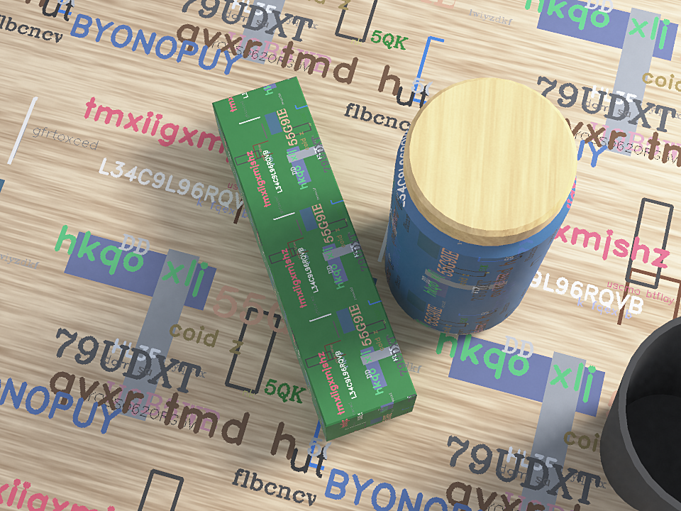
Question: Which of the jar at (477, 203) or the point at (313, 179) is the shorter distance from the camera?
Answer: the jar at (477, 203)

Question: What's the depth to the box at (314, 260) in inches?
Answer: 22.3 inches

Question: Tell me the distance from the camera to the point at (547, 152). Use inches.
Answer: 18.4 inches

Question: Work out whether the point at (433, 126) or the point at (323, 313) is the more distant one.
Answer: the point at (323, 313)

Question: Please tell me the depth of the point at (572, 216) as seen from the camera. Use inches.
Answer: 24.4 inches

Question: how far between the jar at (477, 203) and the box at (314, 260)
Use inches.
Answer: 5.0 inches

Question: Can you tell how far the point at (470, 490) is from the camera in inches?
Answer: 22.6 inches

